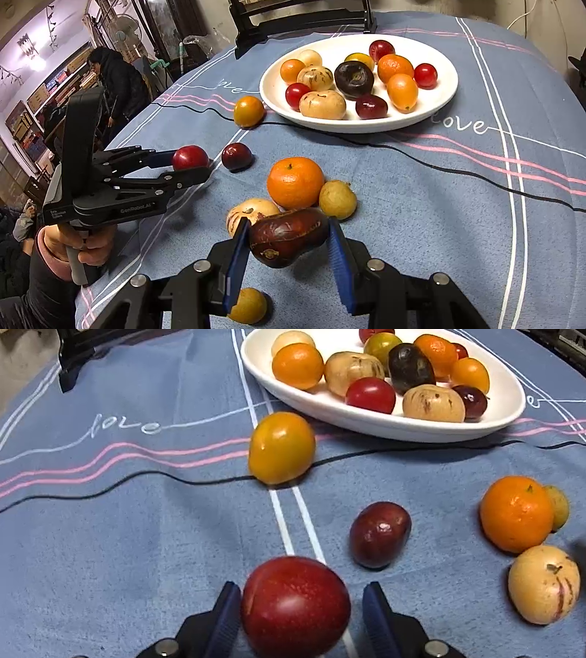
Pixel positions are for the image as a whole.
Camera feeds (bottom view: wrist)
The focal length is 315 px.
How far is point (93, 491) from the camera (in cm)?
17.8
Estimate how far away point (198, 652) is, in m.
0.08
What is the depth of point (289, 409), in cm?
22.6
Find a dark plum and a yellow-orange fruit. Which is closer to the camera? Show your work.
Dark plum: pixel (380, 534), depth ≈ 13.5 cm
Yellow-orange fruit: pixel (281, 448), depth ≈ 16.8 cm
Depths: 13.5 < 16.8
Closer to the camera: dark plum
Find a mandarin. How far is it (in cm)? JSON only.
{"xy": [516, 514], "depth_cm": 13.1}
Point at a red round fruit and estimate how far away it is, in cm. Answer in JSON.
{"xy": [296, 615], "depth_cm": 9.9}
